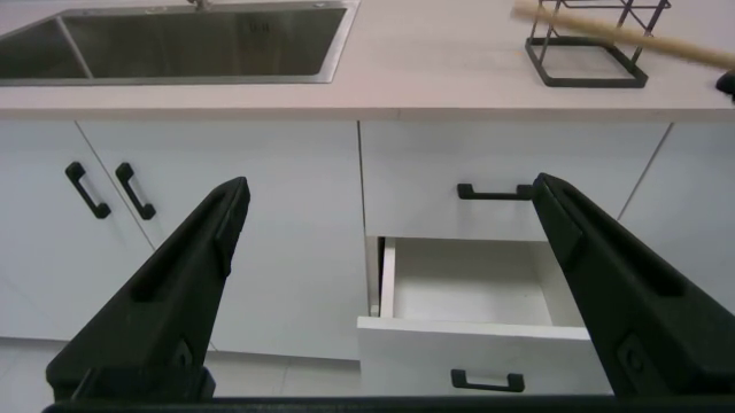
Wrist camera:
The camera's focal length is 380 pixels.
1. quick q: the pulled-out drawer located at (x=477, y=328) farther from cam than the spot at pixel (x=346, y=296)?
no
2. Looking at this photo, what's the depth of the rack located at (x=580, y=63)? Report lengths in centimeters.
51.8 centimeters
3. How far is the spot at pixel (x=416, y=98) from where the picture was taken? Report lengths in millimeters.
464 millimeters
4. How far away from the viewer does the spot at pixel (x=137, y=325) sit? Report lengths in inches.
2.9 inches
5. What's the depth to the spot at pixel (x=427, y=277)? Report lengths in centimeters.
76.8 centimeters
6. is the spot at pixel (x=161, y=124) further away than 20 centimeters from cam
yes
